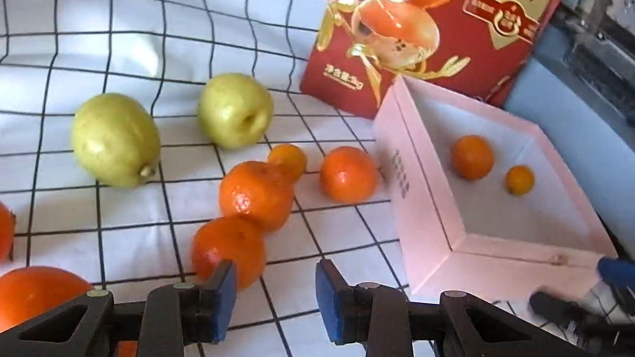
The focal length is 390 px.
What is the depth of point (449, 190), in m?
0.235
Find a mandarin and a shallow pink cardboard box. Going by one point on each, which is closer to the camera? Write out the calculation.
Mandarin: pixel (256, 190), depth ~ 23.6 cm
Shallow pink cardboard box: pixel (482, 240), depth ~ 21.2 cm
Depths: 21.2 < 23.6
Answer: shallow pink cardboard box
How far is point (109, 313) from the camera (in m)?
0.085
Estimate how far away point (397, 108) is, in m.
0.334
